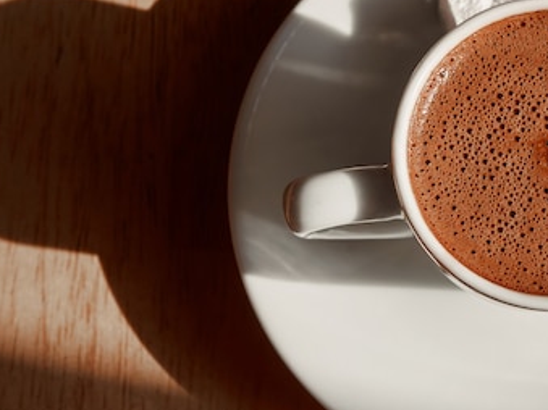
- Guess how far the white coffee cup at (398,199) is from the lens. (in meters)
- 0.354 meters
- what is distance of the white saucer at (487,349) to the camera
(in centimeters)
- 38.3 centimeters
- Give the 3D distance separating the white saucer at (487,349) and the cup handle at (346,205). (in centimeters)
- 5.6 centimeters
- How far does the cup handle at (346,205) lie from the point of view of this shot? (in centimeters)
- 34.9 centimeters
